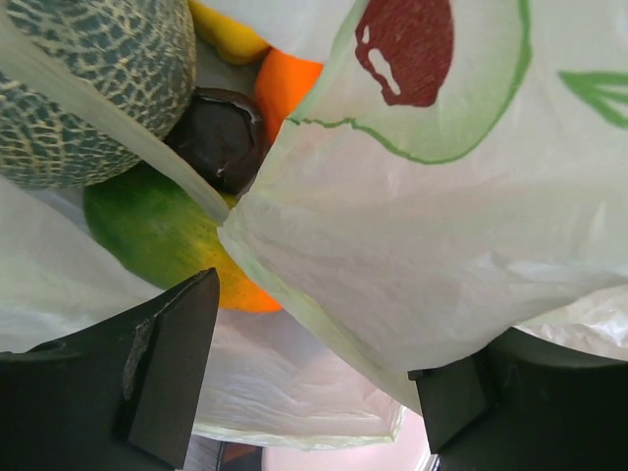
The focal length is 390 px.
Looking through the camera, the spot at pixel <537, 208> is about 2.6 inches away.
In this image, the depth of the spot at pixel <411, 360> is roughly 3.4 inches.
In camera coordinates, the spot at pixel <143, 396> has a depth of 3.3 inches.
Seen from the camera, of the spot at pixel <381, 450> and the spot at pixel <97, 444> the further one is the spot at pixel <381, 450>.
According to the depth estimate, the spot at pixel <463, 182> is 2.9 inches from the camera.
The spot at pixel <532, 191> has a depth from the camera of 2.6 inches.
